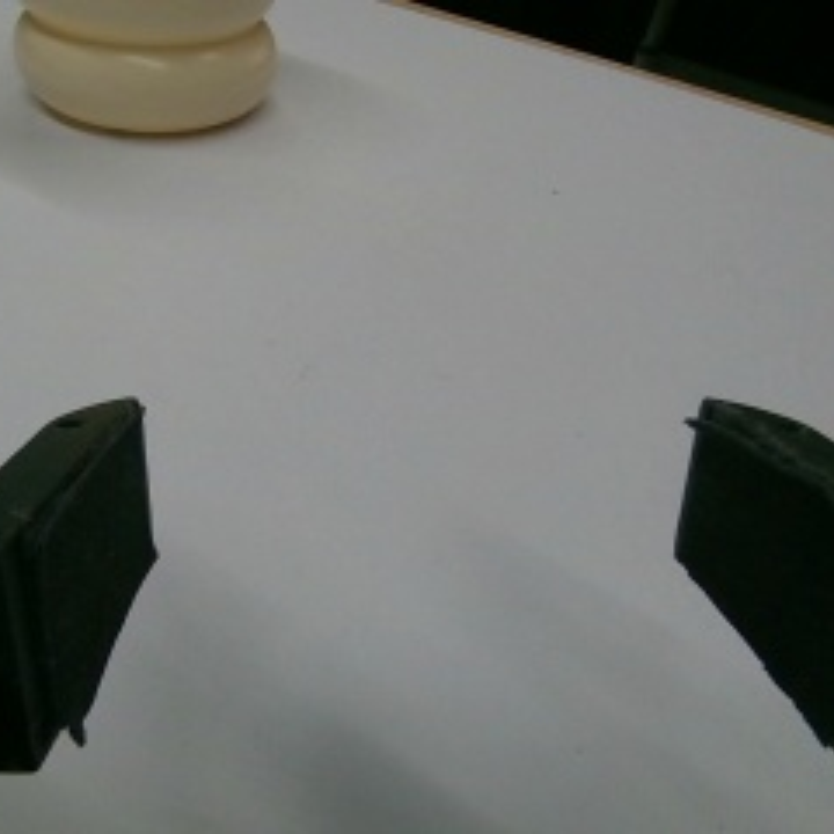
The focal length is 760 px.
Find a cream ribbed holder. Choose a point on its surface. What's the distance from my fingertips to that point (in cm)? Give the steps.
Where the fingertips would meet: at (409, 460), depth: about 11.2 cm
Cream ribbed holder: at (137, 64), depth: about 26.7 cm
Forward = object depth - fingertip depth = 26.7 - 11.2 = 15.5 cm
Right of the fingertips: about -8.4 cm
Down from the fingertips: about -13.2 cm
Distance = sqrt(forward^2 + right^2 + down^2) = sqrt(15.5^2 + (-8.4)^2 + (-13.2)^2) = 22.0 cm
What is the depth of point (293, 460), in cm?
17.6
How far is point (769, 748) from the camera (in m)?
0.139
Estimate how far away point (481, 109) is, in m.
0.347
